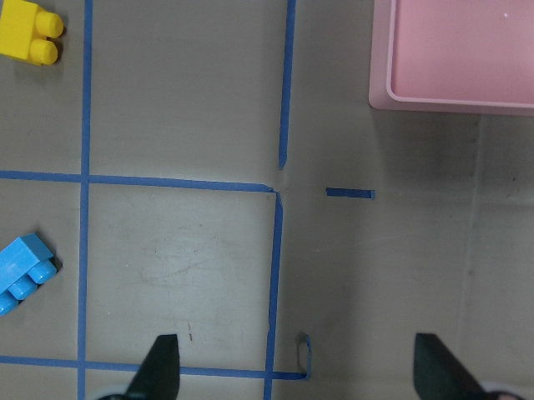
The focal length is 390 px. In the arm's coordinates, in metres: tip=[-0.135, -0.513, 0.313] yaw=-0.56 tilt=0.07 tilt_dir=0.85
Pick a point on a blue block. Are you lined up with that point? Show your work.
Blue block: pixel (21, 272)
Going straight down, the gripper lands at: (278, 237)
Error right in the image ≈ -0.303 m
Error up in the image ≈ -0.029 m
Image right, in the arm's axes = (cos(yaw), sin(yaw)) = (cos(-0.56), sin(-0.56)) = (0.847, -0.531)
Image up, in the arm's axes = (-sin(yaw), cos(yaw)) = (0.531, 0.847)
Move = error right × image right + error up × image up = -0.303 × (0.847, -0.531) + (-0.029) × (0.531, 0.847) = (-0.272, 0.136) m
Goal = tip + move = (-0.135, -0.513) + (-0.272, 0.136) = (-0.407, -0.377) m
Distance to move = √((-0.272)² + 0.136²) = 0.304 m
Lined up (within 0.02 m)? 0.304 ≥ 0.02, so no
